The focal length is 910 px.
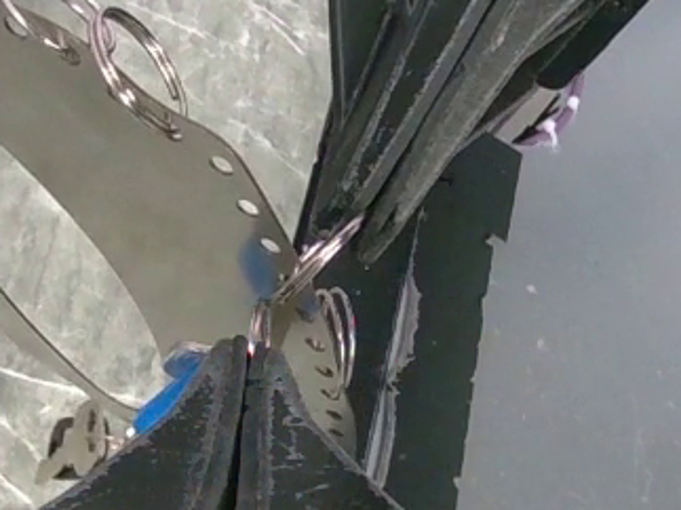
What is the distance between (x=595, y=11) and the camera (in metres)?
0.194

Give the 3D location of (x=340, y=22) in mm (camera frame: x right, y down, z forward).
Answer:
(0, -48, 188)

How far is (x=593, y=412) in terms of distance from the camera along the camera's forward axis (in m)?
0.534

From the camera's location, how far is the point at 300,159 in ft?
1.618

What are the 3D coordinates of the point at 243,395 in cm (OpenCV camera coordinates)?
(-1.3, 1.8, 11.7)

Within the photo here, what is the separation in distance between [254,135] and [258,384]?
0.372 meters

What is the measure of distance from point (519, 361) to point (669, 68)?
0.973 feet

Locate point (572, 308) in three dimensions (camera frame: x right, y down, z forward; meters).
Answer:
(0.138, 0.032, 0.553)

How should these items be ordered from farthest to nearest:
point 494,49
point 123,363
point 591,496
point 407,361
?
point 591,496, point 407,361, point 123,363, point 494,49

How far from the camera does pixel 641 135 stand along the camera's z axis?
642 mm

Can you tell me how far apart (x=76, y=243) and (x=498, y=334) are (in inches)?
9.41

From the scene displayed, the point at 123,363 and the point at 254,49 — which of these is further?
the point at 254,49

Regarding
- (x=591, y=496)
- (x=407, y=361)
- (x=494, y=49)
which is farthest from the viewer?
(x=591, y=496)

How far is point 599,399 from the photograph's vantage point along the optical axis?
540 mm

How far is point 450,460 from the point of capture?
47.3cm

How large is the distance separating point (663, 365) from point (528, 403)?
0.117m

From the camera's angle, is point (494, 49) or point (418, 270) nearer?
point (494, 49)

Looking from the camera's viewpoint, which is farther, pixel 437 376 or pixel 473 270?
pixel 473 270

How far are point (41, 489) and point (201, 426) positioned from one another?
0.299 m

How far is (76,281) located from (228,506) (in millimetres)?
340

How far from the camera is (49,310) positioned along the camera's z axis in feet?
1.304

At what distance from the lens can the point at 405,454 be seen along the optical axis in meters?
0.460

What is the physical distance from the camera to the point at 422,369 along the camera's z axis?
0.482 metres
